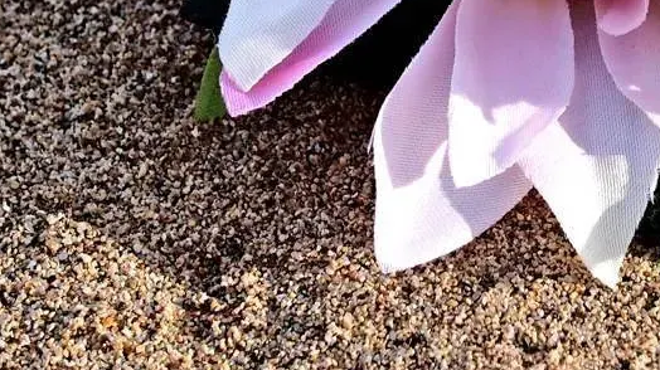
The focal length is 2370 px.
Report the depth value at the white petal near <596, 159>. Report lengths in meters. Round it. 0.32
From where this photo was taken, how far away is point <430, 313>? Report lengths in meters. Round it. 0.33
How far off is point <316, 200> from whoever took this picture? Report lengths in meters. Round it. 0.34
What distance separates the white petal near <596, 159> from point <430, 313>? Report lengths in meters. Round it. 0.03
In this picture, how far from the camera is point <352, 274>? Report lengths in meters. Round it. 0.33
